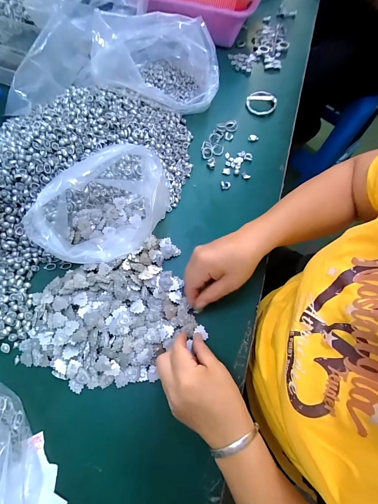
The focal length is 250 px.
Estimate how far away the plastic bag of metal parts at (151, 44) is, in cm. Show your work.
Endpoints: (90, 62), (218, 62)
Real size: about 24.1 cm
Size in pixels = 218 - 90 = 128 px
Depth = focal length * real size / size in pixels = 250 * 24.1 / 128 = 47.1 cm
